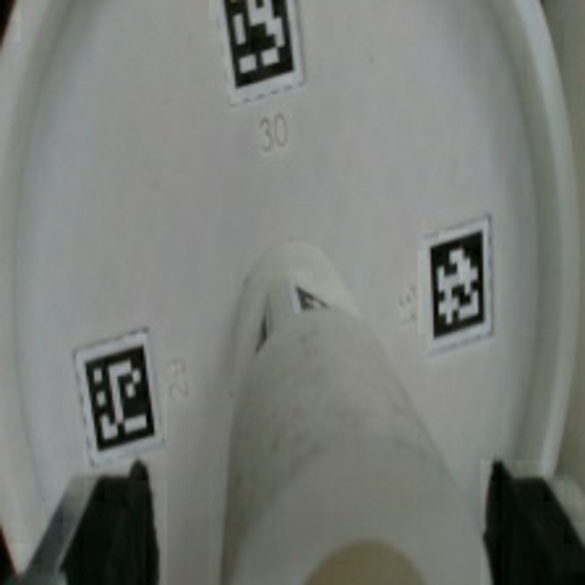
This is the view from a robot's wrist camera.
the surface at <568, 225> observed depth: 6in.
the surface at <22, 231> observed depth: 5in.
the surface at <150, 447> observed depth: 6in.
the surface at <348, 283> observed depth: 6in.
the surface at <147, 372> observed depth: 6in.
